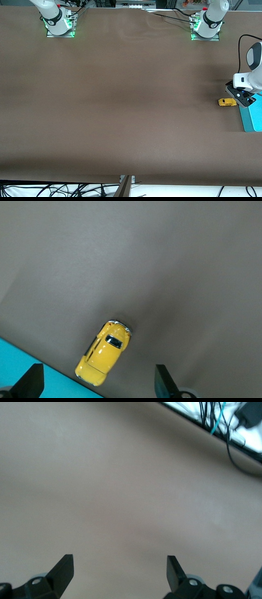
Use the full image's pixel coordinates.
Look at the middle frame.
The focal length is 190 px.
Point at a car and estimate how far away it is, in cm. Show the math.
Pixel: (103, 352)
Endpoints: (85, 381), (122, 324)
Size in the image = √((122 - 85)² + (381 - 324)²) = 68 px
Actual size ≈ 10.4 cm
Depth = focal length · actual size / size in the image = 190 · 10.4 / 68 = 29.1 cm
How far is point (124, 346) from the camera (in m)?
0.276
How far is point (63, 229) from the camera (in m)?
0.275
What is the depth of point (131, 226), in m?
0.273
